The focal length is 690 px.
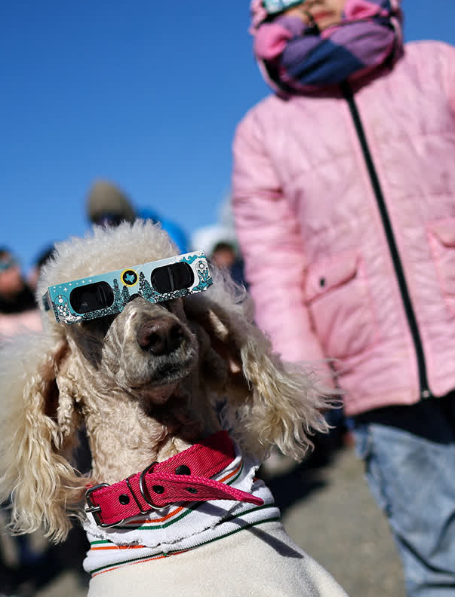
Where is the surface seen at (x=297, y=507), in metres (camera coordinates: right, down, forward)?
(0.49, 1.47, 4.87)

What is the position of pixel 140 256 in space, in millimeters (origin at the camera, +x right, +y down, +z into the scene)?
(-198, -96, 1563)

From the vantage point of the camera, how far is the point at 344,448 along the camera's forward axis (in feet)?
21.7

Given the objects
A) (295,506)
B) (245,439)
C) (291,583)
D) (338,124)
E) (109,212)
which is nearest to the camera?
(291,583)

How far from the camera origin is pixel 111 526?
1470mm

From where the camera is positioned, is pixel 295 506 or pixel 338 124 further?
pixel 295 506

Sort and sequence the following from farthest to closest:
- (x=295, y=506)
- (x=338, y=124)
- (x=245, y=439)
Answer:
(x=295, y=506)
(x=338, y=124)
(x=245, y=439)

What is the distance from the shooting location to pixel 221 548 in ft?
4.60

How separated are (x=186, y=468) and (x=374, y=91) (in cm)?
125

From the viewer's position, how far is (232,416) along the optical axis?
1755 millimetres

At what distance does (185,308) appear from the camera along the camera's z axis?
5.43ft

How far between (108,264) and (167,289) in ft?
0.51

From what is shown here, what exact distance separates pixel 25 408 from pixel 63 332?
7.8 inches

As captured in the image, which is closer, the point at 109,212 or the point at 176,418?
the point at 176,418

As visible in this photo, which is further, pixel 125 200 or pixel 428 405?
pixel 125 200

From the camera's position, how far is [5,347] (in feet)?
5.47

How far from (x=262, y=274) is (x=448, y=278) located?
539 mm

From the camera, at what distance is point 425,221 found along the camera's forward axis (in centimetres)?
193

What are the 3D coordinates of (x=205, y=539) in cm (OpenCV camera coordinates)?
(-4, 49, 140)

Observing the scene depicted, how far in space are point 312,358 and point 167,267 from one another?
738 millimetres

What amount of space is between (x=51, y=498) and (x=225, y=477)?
404mm

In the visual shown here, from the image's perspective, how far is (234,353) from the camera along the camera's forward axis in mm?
1708

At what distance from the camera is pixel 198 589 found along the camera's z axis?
1332 mm
